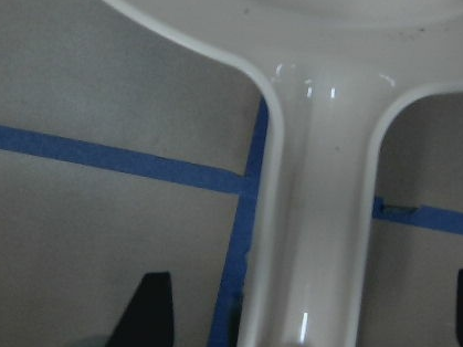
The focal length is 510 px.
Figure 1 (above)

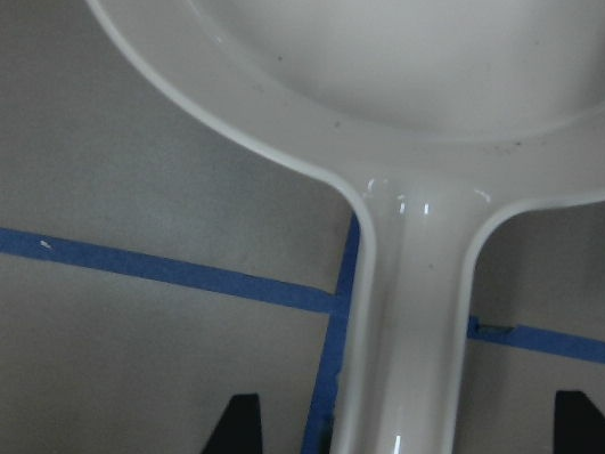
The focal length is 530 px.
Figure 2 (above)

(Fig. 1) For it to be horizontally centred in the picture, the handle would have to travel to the left.
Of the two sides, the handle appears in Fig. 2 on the right.
